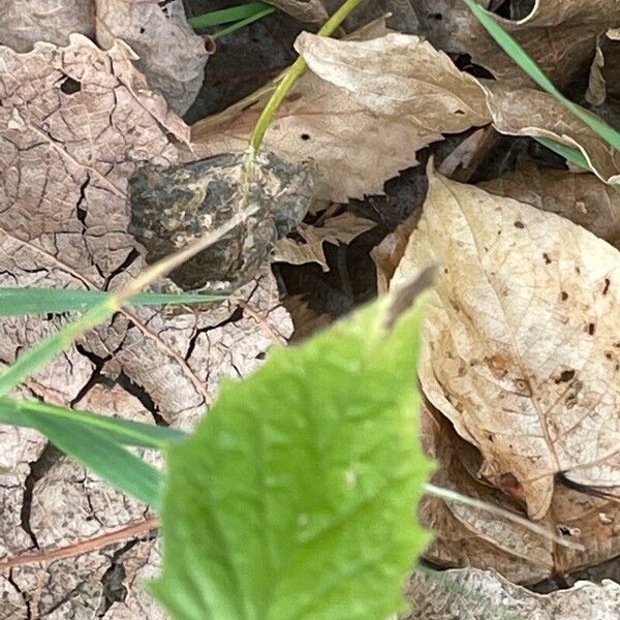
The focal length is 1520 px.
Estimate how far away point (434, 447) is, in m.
0.29
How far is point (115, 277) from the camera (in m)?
0.29
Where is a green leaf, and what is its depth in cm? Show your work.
Position in the image: (99, 455)
Opposite edges: (4, 405), (159, 492)
Size in pixels = √((159 - 4)² + (492 - 405)²) = 178 px
Physical size ≈ 2.7 cm
Distance = focal length × physical size / size in pixels = 1520 × 2.7 / 178 = 23.1 cm
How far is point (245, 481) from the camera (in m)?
0.17
